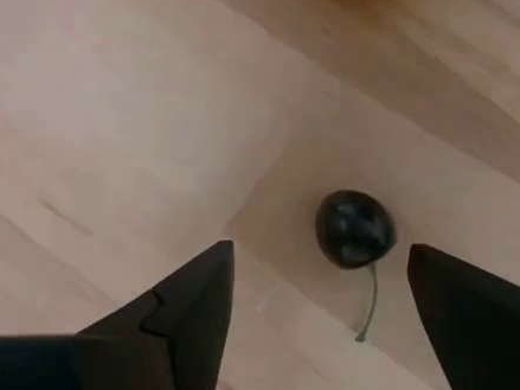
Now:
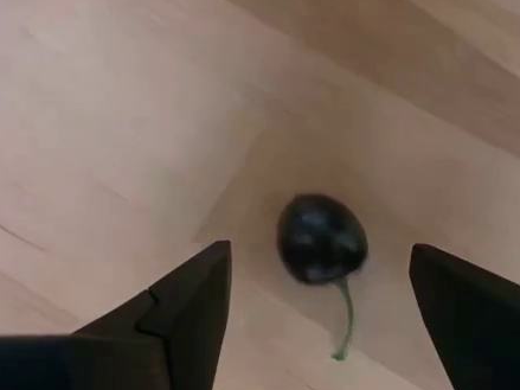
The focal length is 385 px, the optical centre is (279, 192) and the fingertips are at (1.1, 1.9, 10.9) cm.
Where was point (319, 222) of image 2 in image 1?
[351, 213]
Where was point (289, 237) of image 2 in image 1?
[328, 224]
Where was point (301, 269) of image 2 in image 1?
[338, 254]
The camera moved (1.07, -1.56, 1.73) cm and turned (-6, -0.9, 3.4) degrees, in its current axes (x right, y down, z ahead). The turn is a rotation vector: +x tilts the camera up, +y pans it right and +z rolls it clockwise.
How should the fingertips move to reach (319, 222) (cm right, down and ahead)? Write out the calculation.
Same point in image 1: (351, 213)
Lens distortion: small
With the camera's turn undone = (351, 213) rotated by (6, 0.9, -3.4) degrees = (357, 168)
Parallax in y = 168 - 222 = -54 px
Pixels from centre = 168 - 192 = -24 px
Depth = (focal length × move down - pixels from centre × move ahead) / parallax = (385 × (-1.56) - (-24) × 1.73) / (-54) = (-600.6 - (-41.52)) / (-54) = -559.08 / (-54) = 10.4 cm
Right of the camera = (x - centre x) × depth / focal length = (319 - 279) × 10.4 / 385 = 1.1 cm
Down from the camera = (y - centre y) × depth / focal length = (222 - 192) × 10.4 / 385 = 0.8 cm
Offset = (right, down, depth) - fingertips = (1.1, 0.8, 10.4) - (1.1, 1.9, 10.9) = (0.0, -1.1, -0.5) cm
Between the fingers? maybe
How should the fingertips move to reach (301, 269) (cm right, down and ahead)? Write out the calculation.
Same point in image 1: (338, 254)
Lens distortion: small
With the camera's turn undone = (338, 254) rotated by (6, 0.9, -3.4) degrees = (346, 210)
Parallax in y = 210 - 269 = -59 px
Pixels from centre = 210 - 192 = 18 px
Depth = (focal length × move down - pixels from centre × move ahead) / parallax = (385 × (-1.56) - 18 × 1.73) / (-59) = (-600.6 - 31.14) / (-59) = -631.74 / (-59) = 10.7 cm
Right of the camera = (x - centre x) × depth / focal length = (301 - 279) × 10.7 / 385 = 0.6 cm
Down from the camera = (y - centre y) × depth / focal length = (269 - 192) × 10.7 / 385 = 2.1 cm
Offset = (right, down, depth) - fingertips = (0.6, 2.1, 10.7) - (1.1, 1.9, 10.9) = (-0.5, 0.2, -0.2) cm
Between the fingers? yes
